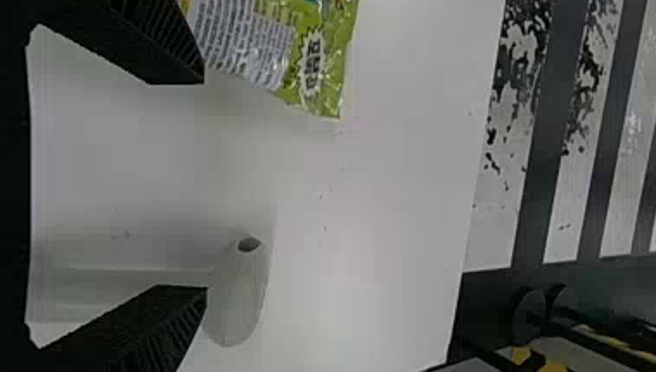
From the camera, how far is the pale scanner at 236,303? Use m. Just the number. 0.25
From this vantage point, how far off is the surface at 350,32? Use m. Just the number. 0.31
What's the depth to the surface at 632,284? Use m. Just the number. 2.85
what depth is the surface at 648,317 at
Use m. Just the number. 3.15
